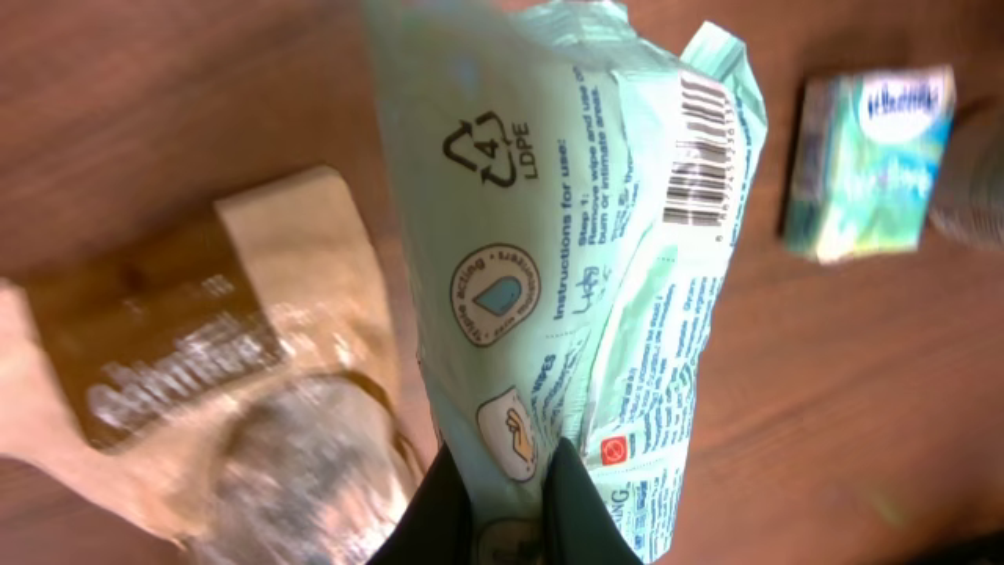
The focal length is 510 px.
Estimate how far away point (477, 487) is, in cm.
6.7
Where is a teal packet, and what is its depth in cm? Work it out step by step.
Location: (876, 115)
Opposite edges: (854, 256), (884, 70)
Apparent size = √((884 − 854)² + (256 − 70)²) = 188 px
Physical size ≈ 7.7 cm
Depth = focal length × physical size ÷ apparent size = 510 × 7.7 ÷ 188 = 20.9 cm
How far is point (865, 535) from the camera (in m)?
0.364
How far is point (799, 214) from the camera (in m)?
0.229
